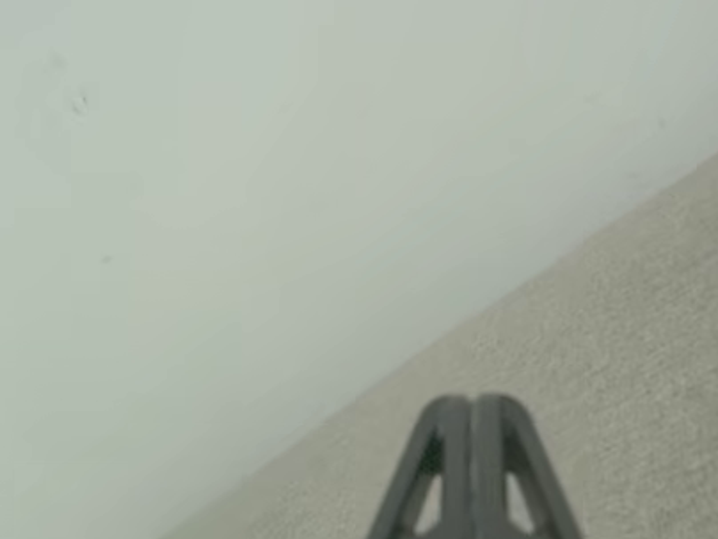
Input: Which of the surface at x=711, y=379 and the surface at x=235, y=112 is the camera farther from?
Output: The surface at x=235, y=112
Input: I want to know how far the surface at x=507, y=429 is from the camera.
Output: Around 9.4 centimetres
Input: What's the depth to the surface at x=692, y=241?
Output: Around 37.0 centimetres
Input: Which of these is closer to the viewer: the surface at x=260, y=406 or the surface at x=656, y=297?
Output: The surface at x=656, y=297
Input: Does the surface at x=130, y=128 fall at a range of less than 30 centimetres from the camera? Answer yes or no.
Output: No
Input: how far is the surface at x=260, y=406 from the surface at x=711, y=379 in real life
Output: Around 55.8 centimetres
